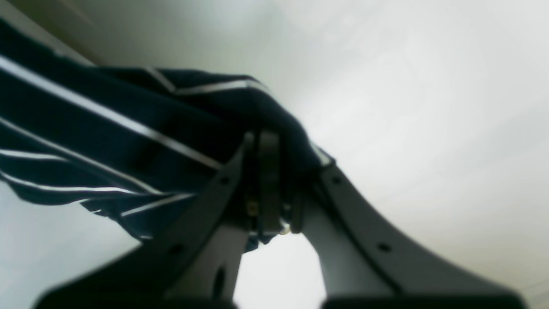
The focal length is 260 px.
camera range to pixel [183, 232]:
64 millimeters
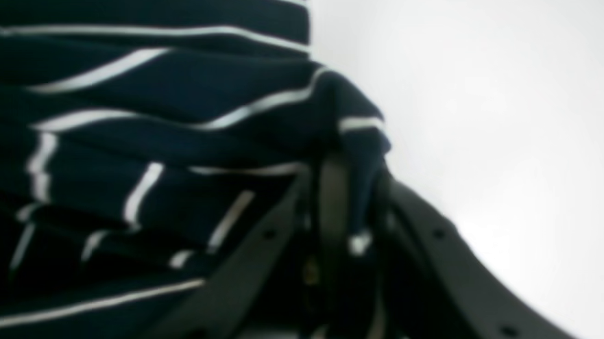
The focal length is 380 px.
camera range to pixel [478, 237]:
227 millimeters
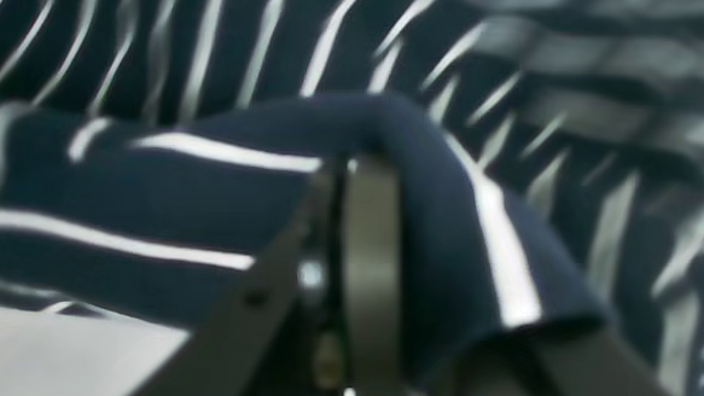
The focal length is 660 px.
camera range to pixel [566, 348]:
72 millimeters
